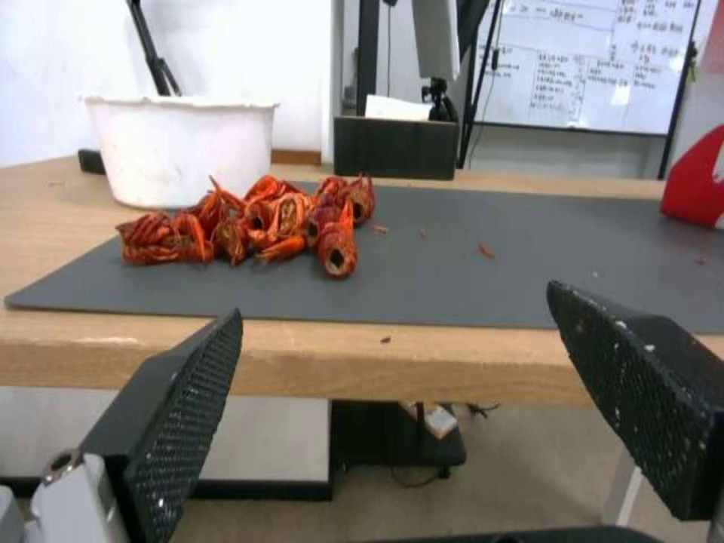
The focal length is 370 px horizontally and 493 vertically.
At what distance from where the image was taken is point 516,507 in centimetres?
114.7

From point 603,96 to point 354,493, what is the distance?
257.7 centimetres

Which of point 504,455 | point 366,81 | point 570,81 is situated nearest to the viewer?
point 366,81

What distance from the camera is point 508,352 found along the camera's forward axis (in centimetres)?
24.2

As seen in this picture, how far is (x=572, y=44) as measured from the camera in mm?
2396

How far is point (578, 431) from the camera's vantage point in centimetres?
144.2

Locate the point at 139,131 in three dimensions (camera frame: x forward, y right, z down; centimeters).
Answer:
(38.7, -23.6, -11.3)

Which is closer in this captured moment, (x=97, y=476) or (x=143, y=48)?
(x=97, y=476)

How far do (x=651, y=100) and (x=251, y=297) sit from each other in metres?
3.174

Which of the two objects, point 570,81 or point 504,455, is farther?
point 570,81

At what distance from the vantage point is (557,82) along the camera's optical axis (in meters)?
2.463

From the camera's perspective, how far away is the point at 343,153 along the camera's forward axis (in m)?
0.692

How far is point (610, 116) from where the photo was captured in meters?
2.526

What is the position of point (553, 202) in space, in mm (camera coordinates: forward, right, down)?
(589, 309, -86)

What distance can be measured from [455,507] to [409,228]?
0.950 meters

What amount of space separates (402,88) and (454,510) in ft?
6.721

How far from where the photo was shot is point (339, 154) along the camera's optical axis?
2.274 feet

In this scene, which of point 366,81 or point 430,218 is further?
point 366,81

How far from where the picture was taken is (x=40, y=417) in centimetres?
106.4

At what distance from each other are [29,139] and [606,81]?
3.001m

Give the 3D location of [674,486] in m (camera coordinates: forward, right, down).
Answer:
(0.076, 0.065, 0.033)

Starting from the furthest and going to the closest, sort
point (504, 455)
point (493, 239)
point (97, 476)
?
point (504, 455), point (493, 239), point (97, 476)

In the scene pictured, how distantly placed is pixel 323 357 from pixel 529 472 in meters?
1.286
